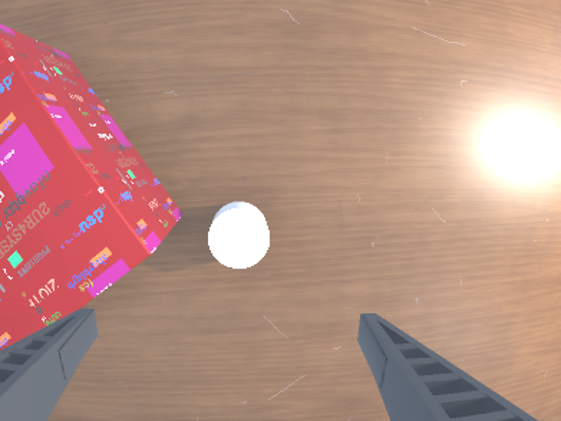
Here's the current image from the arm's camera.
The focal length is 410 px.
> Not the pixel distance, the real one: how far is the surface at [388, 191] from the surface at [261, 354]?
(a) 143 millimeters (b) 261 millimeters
a
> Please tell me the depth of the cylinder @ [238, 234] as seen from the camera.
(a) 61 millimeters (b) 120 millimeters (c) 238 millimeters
c
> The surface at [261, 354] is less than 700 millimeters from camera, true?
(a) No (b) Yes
b
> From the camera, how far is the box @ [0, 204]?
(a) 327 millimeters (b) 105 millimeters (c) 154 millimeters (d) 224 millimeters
c
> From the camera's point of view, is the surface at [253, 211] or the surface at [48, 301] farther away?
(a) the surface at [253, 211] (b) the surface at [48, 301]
a
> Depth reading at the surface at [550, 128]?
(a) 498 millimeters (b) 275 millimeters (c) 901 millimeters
b
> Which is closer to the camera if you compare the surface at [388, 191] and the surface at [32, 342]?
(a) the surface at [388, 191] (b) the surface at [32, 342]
b
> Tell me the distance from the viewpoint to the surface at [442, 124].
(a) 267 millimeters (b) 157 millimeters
a
